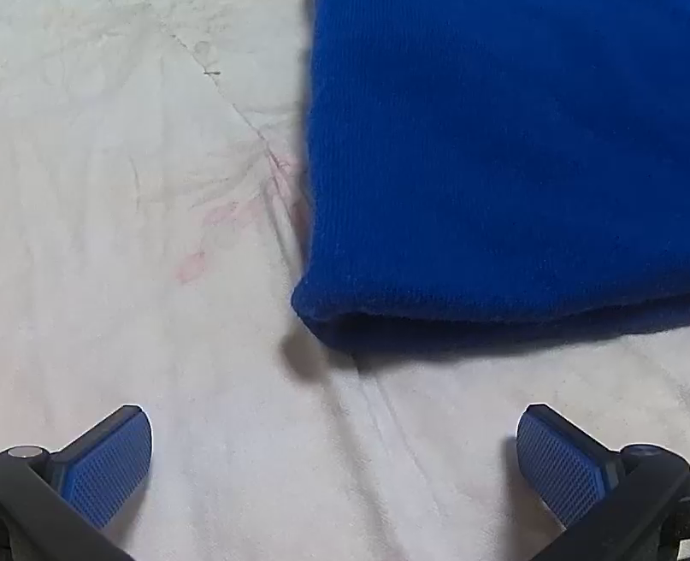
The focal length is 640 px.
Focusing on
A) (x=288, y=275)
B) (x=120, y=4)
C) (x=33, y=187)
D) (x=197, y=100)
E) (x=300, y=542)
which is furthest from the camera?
(x=120, y=4)

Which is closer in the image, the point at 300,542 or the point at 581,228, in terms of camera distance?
the point at 300,542

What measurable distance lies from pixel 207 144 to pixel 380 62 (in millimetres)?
82

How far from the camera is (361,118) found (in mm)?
203

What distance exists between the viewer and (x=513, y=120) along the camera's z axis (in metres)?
0.20

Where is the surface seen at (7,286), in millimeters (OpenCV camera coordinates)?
(-123, 3, 211)

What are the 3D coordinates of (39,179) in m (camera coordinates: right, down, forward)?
(-0.132, -0.043, 0.253)

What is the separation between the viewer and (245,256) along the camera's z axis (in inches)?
8.32

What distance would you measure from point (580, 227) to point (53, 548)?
0.16m

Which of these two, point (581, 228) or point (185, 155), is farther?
point (185, 155)

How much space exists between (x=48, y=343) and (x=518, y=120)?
0.17m

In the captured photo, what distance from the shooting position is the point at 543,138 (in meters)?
0.20

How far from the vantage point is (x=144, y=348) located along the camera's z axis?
0.621 feet

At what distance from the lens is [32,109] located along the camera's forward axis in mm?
292

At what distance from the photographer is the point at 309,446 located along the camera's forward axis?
163mm

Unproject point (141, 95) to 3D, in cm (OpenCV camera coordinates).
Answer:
(-9.8, -8.9, 28.9)

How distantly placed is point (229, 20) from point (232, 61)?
0.172 feet

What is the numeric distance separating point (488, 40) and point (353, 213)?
0.348 feet

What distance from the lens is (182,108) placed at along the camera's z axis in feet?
0.91

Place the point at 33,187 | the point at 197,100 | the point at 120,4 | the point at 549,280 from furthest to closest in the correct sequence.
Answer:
the point at 120,4, the point at 197,100, the point at 33,187, the point at 549,280

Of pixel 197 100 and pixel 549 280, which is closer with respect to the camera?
pixel 549 280

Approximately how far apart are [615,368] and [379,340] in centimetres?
6.9

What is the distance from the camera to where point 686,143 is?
7.92 inches
